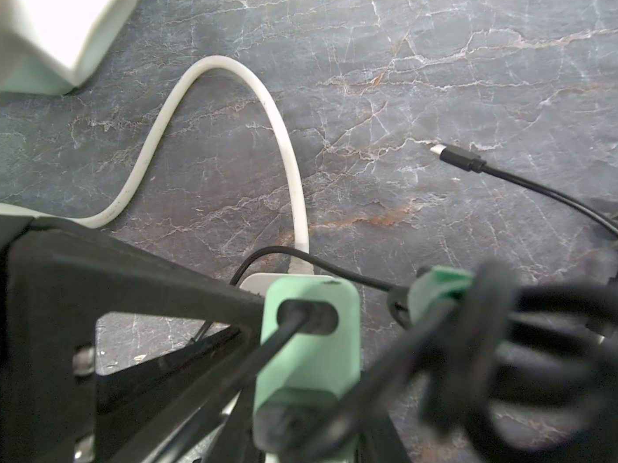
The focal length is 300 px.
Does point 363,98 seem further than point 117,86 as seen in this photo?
No

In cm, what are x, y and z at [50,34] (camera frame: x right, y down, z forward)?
(-5.4, -3.8, 6.0)

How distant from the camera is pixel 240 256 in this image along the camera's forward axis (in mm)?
169

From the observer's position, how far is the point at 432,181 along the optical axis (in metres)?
0.17

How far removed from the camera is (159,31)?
24.2 cm

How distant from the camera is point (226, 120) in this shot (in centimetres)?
20.2

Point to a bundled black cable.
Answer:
[550, 344]

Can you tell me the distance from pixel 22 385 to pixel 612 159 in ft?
0.80

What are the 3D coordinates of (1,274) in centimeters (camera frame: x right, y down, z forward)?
(-5.7, 0.8, 5.3)

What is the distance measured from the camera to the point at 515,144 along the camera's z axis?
0.546ft

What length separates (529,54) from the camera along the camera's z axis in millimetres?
183

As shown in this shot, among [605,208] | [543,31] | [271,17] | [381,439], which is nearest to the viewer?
[381,439]

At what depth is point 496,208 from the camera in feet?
0.51

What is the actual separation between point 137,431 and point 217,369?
27 millimetres

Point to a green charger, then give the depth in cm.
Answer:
[308, 358], 8.1 cm

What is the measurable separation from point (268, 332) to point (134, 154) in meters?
0.18

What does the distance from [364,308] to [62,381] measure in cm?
12.0

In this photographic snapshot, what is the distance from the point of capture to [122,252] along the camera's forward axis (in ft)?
0.25

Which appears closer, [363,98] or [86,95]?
[363,98]
